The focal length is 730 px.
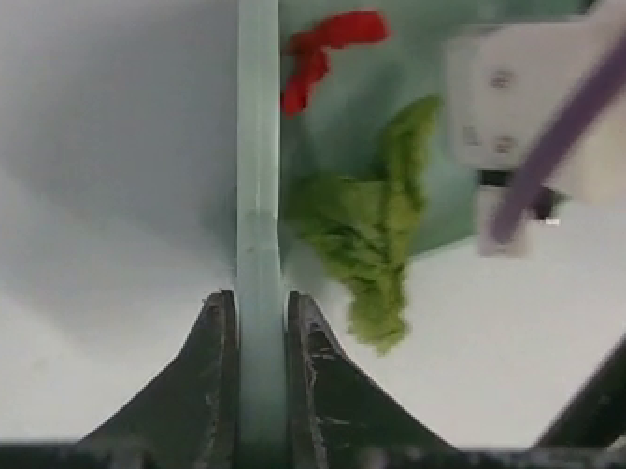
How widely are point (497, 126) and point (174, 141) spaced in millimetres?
121

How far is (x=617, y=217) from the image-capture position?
1.196 ft

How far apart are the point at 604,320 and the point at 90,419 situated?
25.3cm

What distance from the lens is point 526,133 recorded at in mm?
209

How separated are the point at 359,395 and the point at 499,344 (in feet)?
0.900

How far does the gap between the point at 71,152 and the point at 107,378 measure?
0.292ft

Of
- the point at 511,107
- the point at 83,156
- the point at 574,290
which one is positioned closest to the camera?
the point at 511,107

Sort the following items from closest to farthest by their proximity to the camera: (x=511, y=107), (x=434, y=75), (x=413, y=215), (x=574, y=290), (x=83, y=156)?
(x=511, y=107), (x=83, y=156), (x=413, y=215), (x=434, y=75), (x=574, y=290)

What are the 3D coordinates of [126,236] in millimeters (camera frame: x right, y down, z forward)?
(-71, 1, 273)

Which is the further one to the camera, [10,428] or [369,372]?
[369,372]

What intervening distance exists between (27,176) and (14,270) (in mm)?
35

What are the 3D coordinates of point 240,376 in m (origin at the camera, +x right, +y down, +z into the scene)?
(-0.010, 0.019, 0.099)

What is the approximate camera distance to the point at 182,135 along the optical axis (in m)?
0.273

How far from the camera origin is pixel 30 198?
10.12 inches

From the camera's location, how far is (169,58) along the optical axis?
0.872 feet

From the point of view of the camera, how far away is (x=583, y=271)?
0.364 m

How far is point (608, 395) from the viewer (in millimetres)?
389

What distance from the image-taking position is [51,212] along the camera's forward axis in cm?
26.1

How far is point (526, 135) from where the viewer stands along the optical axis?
0.209 m

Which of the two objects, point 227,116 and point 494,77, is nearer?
point 494,77

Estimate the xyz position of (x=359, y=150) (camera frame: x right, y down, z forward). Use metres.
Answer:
(0.019, -0.034, 0.298)

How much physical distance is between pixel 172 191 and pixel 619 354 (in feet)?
0.821

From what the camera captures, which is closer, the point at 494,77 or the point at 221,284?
the point at 494,77
